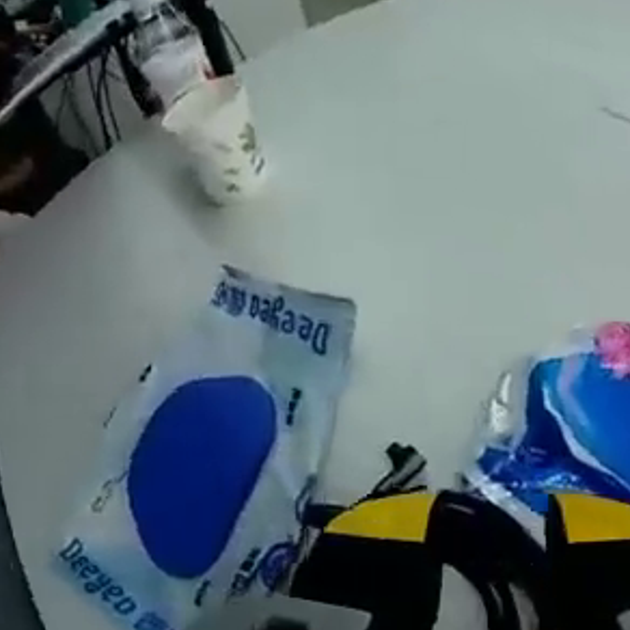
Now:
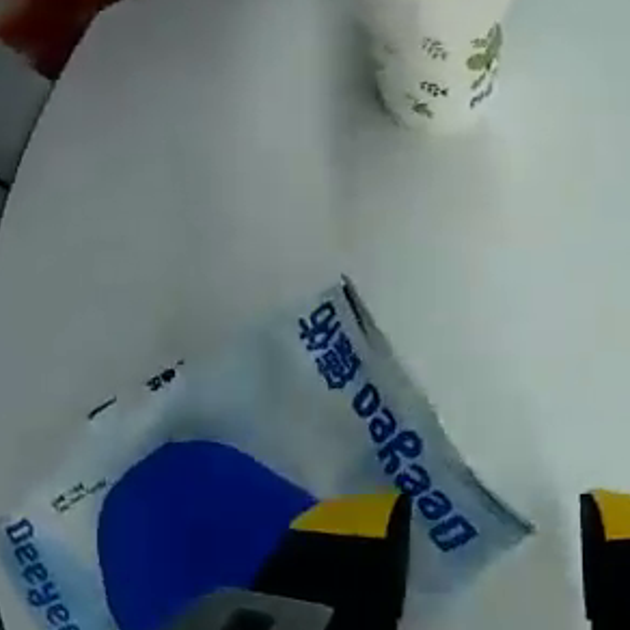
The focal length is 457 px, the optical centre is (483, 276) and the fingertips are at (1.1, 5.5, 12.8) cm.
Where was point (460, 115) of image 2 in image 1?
[254, 182]
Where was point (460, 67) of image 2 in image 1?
[240, 154]
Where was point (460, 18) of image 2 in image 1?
[228, 126]
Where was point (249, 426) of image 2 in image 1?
[207, 369]
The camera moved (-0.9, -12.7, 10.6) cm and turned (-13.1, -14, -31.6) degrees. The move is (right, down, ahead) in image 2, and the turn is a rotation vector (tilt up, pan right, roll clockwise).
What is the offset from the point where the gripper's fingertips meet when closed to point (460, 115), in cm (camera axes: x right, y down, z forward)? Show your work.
Same point in image 1: (254, 182)
Lens distortion: too large to triangulate
Estimated depth ~ 19.2 cm
Right of the camera ~ -1.0 cm
Down from the camera ~ -7.1 cm
From the fingertips = (right, down, depth) - fingertips = (-1.0, -7.1, 19.2) - (1.1, 5.5, 12.8) = (-2.1, -12.6, 6.4) cm
Would the fingertips close on that exact spot? no
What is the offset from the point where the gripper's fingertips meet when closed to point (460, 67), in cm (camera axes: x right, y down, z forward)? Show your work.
Same point in image 1: (240, 154)
Lens distortion: too large to triangulate
Estimated depth ~ 16.2 cm
Right of the camera ~ -0.9 cm
Down from the camera ~ -8.0 cm
From the fingertips = (right, down, depth) - fingertips = (-0.9, -8.0, 16.2) - (1.1, 5.5, 12.8) = (-2.0, -13.5, 3.4) cm
Would the fingertips close on that exact spot? no
